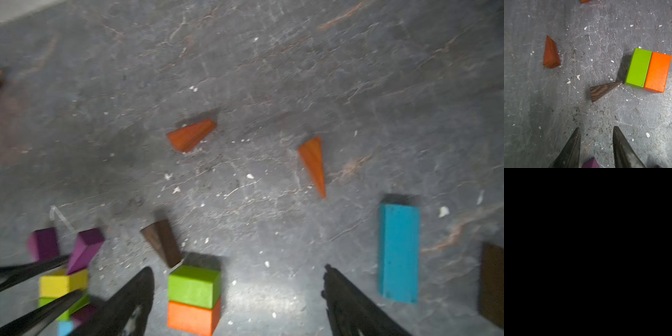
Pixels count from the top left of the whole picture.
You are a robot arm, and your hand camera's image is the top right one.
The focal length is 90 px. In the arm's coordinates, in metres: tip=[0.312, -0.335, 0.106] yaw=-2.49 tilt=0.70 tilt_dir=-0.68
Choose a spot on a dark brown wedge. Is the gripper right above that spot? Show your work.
Dark brown wedge: pixel (604, 90)
Spot straight below the gripper: (606, 118)
Gap right in the picture ≈ 0.000 m
Gap up in the picture ≈ 0.046 m
Picture right, in the arm's axes = (cos(yaw), sin(yaw)) = (cos(-2.49), sin(-2.49)) = (-0.795, -0.606)
Picture up, in the arm's axes = (-sin(yaw), cos(yaw)) = (0.606, -0.795)
Move = gap right × picture right + gap up × picture up = 0.000 × (-0.795, -0.606) + 0.046 × (0.606, -0.795) = (0.028, -0.037) m
Target = tip + move = (0.312, -0.335) + (0.028, -0.037) = (0.340, -0.372) m
Length of the move = √(0.028² + (-0.037)²) = 0.046 m
Lined up (within 0.02 m)? 0.046 ≥ 0.02, so no
